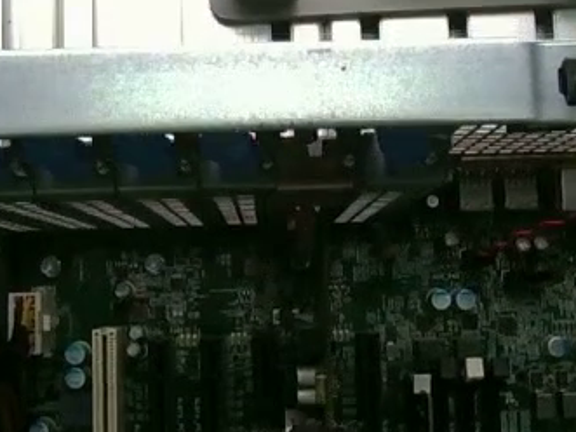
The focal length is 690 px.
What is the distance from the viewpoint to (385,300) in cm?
27.5

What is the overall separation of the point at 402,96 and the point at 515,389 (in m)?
0.182

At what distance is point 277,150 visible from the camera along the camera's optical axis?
169 mm

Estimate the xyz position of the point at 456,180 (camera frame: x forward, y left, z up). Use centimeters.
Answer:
(26.6, -6.5, 1.4)

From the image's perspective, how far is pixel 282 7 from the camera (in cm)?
30.4

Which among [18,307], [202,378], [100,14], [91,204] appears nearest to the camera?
[91,204]

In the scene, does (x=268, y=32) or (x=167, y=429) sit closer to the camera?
(x=167, y=429)

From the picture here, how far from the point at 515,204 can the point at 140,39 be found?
175 mm

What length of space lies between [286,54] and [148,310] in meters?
0.166

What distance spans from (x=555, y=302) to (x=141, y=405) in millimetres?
171

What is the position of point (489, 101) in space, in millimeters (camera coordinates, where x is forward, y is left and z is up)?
(131, -38, 22)

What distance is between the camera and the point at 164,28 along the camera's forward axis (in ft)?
1.005

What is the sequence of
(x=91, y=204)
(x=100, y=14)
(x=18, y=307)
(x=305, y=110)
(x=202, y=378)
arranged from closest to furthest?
(x=305, y=110)
(x=91, y=204)
(x=18, y=307)
(x=202, y=378)
(x=100, y=14)

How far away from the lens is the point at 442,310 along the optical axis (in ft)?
0.903

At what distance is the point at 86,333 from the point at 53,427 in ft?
0.126

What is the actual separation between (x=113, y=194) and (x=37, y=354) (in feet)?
0.348

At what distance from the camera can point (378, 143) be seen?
6.45 inches

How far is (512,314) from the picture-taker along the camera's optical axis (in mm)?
276

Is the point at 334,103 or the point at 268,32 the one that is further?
the point at 268,32

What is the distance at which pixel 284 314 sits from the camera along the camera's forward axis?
0.273 metres

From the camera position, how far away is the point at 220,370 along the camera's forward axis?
0.885 ft

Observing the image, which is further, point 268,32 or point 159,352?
point 268,32

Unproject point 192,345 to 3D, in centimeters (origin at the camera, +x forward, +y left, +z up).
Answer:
(27.1, 3.8, -5.2)
